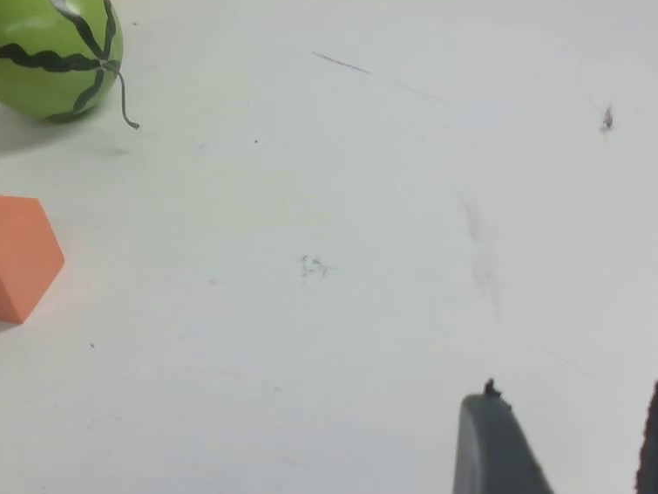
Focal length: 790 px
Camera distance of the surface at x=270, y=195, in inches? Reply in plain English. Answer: From where the picture was taken, the surface at x=270, y=195 is about 13.8 in away.
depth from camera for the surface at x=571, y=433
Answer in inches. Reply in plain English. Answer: The estimated depth of the surface at x=571, y=433 from the camera is 10.0 in.
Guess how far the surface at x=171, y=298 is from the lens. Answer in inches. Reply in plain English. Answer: The surface at x=171, y=298 lies at roughly 12.2 in from the camera.
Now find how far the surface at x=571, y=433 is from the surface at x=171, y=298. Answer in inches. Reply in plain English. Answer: The actual distance between the surface at x=171, y=298 and the surface at x=571, y=433 is close to 6.0 in.
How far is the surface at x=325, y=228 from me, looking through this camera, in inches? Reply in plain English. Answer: The surface at x=325, y=228 lies at roughly 13.1 in from the camera.
